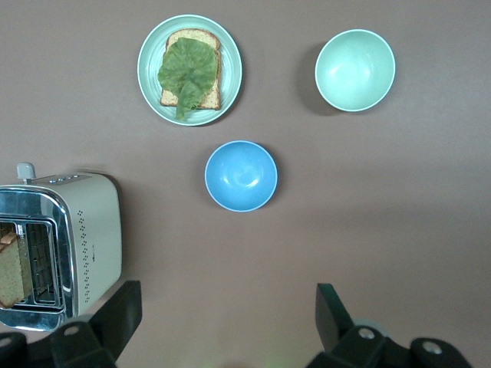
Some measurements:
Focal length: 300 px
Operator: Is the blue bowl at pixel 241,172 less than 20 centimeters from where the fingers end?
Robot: No.
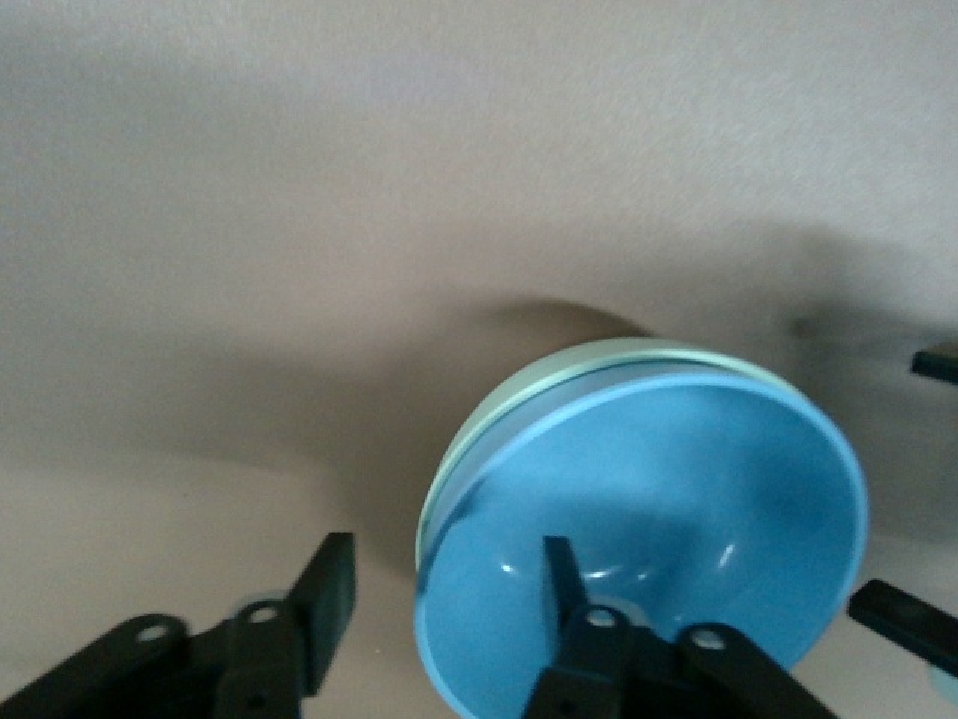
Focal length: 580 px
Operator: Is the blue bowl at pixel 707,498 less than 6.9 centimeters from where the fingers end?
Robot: No.
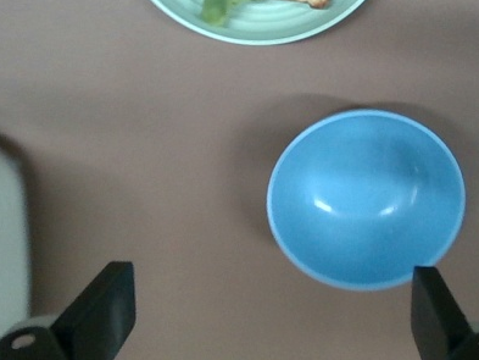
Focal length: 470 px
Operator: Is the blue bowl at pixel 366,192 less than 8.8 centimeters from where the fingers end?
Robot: No.
